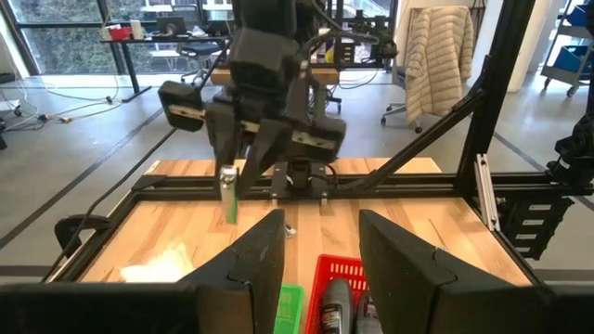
Query: gripper stays still: does the green basket seen at (288, 320) need to go right to line up with it? (Y/N)
Result: Y
Query: To reach the green basket seen at (288, 320), which vertical direction in the picture must the red basket seen at (335, 265) travel?
Result: down
Query: Along the horizontal axis, is the red basket seen at (335, 265) right of the end effector? (Y/N)
Result: Y
Query: Would the gripper's fingertips be short of the green basket seen at (288, 320) after a 8 cm push forward? (Y/N)
Result: Y
